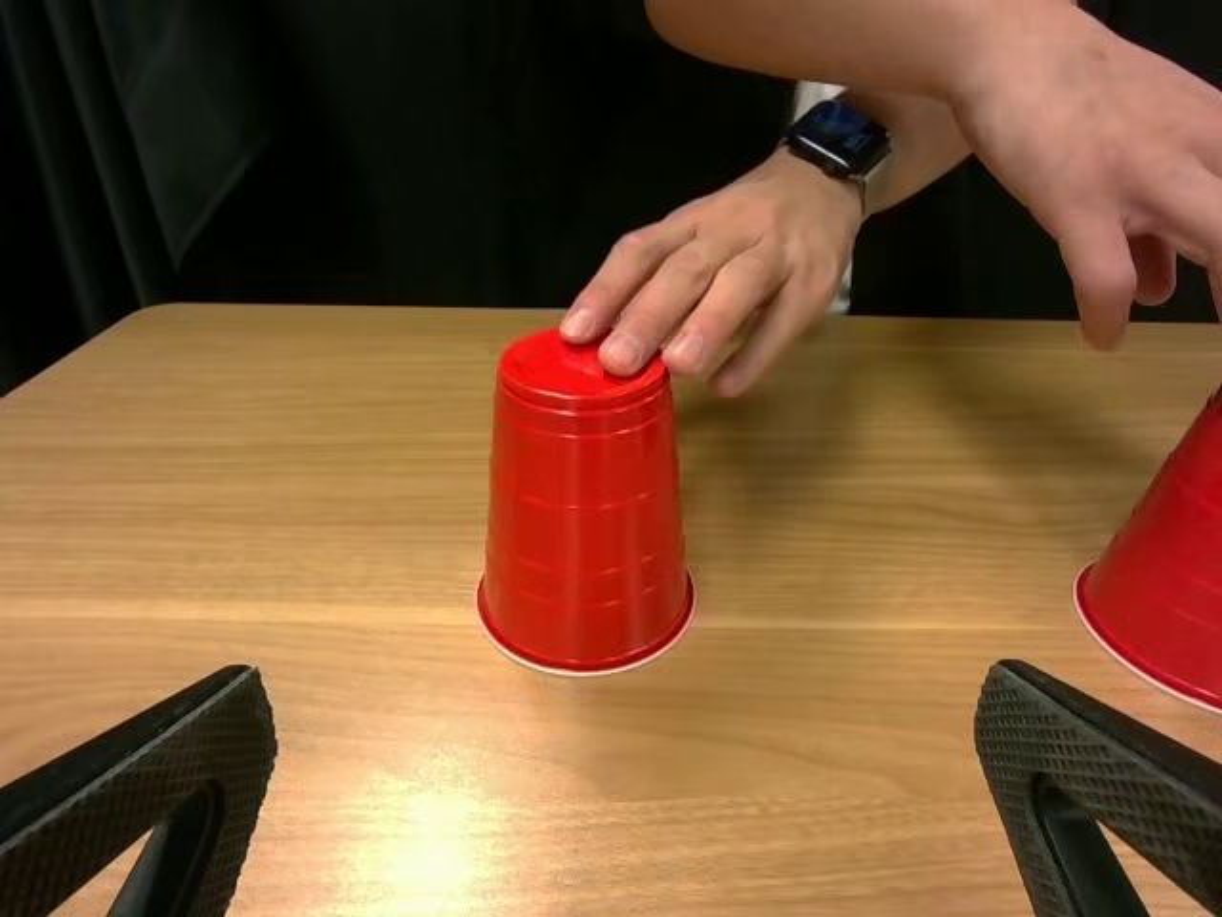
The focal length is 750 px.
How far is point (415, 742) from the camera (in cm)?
26.5
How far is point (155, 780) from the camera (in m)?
0.064
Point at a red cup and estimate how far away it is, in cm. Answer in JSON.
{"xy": [587, 593], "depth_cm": 27.6}
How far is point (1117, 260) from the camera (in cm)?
26.1
